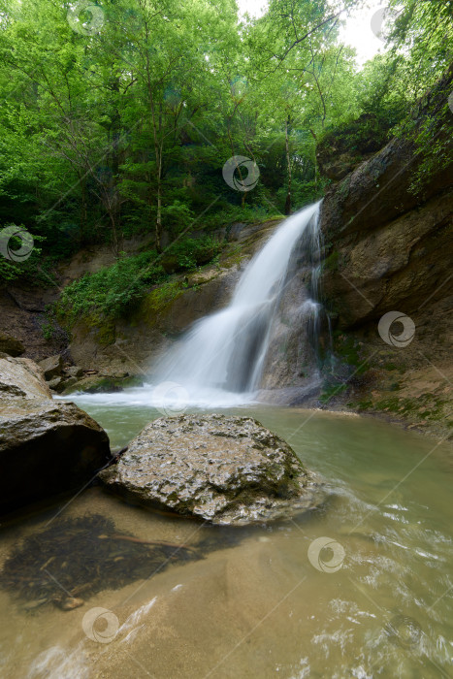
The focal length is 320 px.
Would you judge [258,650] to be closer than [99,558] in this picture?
Yes

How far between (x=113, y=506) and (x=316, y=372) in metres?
5.30

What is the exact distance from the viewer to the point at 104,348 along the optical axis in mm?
11555

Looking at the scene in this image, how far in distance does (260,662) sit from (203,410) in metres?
4.95

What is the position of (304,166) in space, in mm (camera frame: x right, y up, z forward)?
(4879, 10886, 19812)

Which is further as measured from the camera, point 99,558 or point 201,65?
point 201,65

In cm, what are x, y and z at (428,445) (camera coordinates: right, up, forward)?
(249, -131, 389)

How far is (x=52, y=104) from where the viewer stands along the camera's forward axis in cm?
1160

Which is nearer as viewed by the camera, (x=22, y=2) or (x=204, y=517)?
(x=204, y=517)

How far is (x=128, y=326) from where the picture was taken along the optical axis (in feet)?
38.2

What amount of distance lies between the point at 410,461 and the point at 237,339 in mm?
5666

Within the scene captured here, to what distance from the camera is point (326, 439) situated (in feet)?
13.5

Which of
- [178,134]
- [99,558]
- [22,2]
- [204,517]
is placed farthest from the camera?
[22,2]

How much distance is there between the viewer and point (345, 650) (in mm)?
1184

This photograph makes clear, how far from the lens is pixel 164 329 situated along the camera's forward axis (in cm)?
1089

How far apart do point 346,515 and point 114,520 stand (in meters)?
1.56

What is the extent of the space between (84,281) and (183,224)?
5238 millimetres

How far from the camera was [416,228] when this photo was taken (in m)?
5.97

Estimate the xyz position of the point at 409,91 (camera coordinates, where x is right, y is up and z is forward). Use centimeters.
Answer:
(360, 486, 618)

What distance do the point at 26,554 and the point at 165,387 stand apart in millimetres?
7453

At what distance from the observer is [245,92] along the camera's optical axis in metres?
14.2

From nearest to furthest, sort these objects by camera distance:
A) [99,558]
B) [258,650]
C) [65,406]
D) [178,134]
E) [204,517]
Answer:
[258,650] < [99,558] < [204,517] < [65,406] < [178,134]

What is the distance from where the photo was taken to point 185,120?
1385 cm
